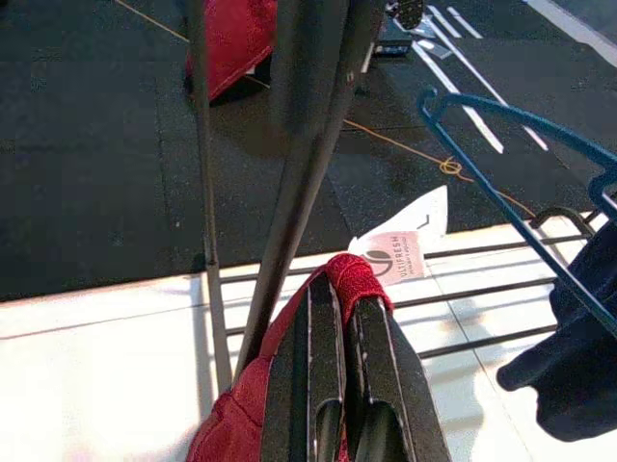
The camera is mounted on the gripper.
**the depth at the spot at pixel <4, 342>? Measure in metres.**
0.719

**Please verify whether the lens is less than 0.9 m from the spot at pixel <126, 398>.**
Yep.

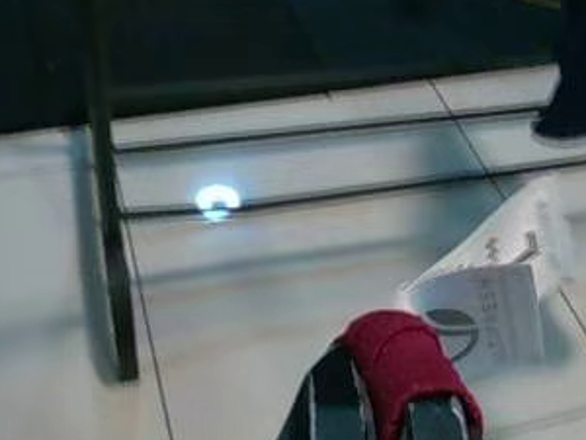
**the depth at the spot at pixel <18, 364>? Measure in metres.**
0.913

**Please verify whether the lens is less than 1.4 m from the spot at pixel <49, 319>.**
Yep.

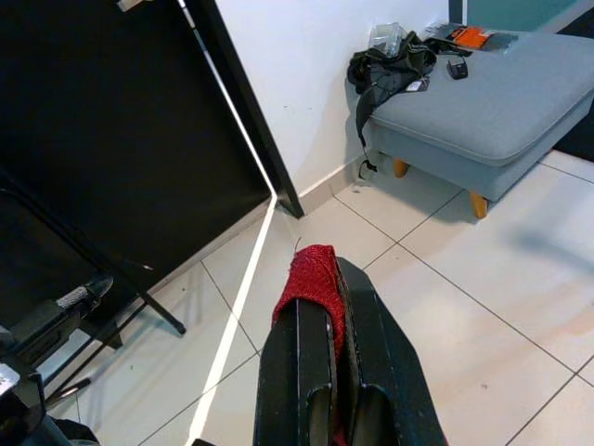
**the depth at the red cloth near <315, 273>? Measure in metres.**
0.087

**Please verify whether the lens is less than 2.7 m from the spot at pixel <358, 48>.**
Yep.

